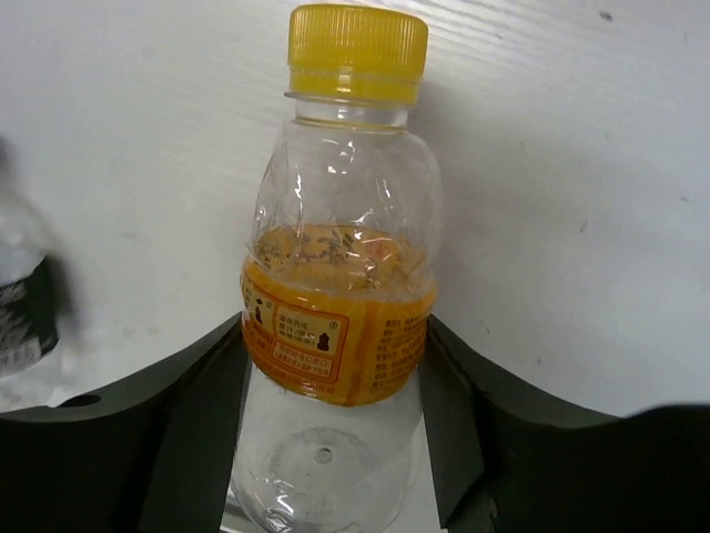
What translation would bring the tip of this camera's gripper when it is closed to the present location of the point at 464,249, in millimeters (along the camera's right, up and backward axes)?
(53, 27, -37)

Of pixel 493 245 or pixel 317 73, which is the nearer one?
pixel 317 73

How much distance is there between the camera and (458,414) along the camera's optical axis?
3.52 inches

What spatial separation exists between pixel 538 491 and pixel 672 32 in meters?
0.163

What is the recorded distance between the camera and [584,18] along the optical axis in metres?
0.146

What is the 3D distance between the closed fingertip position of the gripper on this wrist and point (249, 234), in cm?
7.2

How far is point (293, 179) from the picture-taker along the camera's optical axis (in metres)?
0.106

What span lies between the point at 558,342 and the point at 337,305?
144mm

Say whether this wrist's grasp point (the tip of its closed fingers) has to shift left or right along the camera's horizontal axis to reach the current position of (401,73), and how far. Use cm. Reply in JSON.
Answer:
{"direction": "right", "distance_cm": 1.7}

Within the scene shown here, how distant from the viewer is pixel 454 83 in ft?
0.525

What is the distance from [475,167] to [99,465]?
0.156 meters

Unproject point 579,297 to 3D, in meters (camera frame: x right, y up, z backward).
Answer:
(0.098, -0.010, -0.189)

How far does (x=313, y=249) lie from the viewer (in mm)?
101

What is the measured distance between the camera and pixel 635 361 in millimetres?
199

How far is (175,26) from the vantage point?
0.538ft

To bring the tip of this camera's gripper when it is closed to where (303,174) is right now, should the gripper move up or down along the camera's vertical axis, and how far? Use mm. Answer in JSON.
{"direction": "up", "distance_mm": 40}

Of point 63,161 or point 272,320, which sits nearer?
point 272,320

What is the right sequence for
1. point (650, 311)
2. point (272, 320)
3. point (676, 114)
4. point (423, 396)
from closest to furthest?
point (272, 320) → point (423, 396) → point (676, 114) → point (650, 311)

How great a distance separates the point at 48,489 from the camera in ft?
0.169

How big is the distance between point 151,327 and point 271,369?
0.490 feet

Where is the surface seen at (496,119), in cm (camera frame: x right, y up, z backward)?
(5.3, 5.8, -16.3)

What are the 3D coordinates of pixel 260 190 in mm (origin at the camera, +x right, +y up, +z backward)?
(-41, 36, -189)

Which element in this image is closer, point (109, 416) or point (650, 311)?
point (109, 416)

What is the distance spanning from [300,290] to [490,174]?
108 mm

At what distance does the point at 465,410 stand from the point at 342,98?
0.244 ft

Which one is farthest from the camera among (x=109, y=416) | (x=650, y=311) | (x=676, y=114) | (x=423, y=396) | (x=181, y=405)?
(x=650, y=311)

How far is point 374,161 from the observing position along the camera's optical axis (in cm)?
10.7
